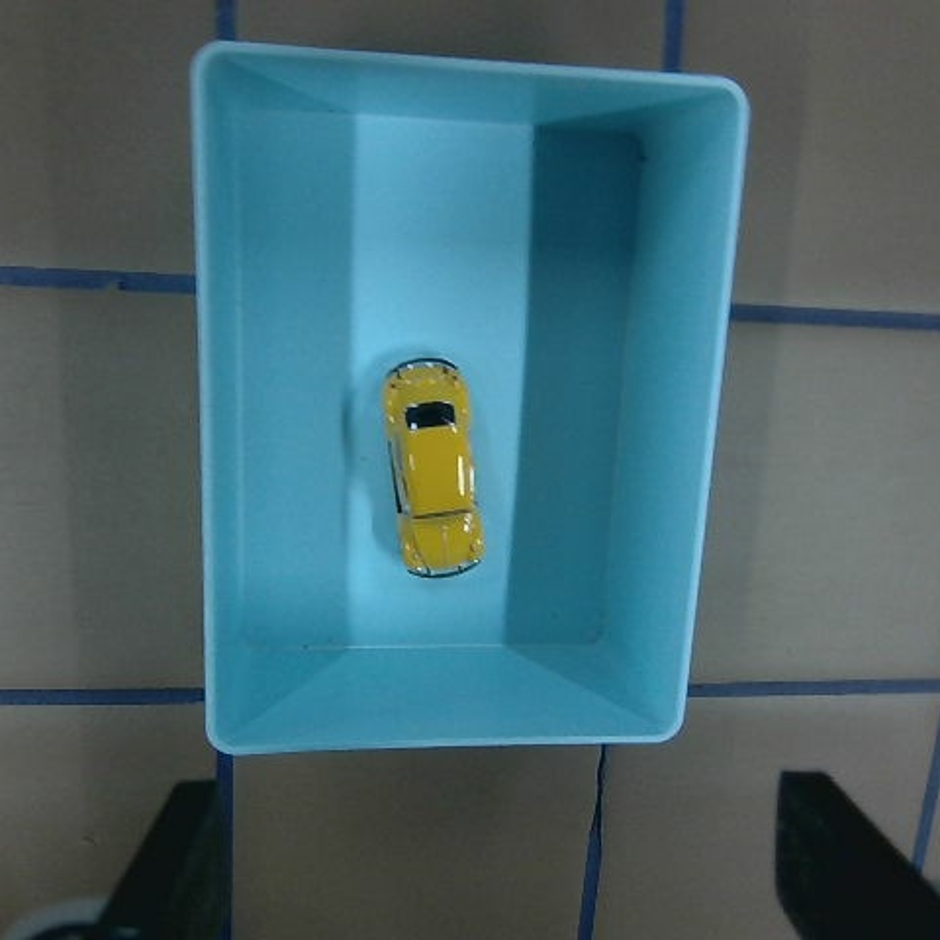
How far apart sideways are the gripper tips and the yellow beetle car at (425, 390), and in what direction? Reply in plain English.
1.4 cm left.
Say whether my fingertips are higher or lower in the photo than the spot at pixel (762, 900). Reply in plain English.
The fingertips are higher in the photo.
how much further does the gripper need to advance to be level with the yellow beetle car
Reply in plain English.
I'd say 33.8 cm.
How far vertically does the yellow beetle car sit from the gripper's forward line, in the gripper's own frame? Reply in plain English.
Just 6.3 cm up.
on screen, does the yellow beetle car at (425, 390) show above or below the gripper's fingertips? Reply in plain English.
The yellow beetle car at (425, 390) appears above the gripper's fingertips in the shot.
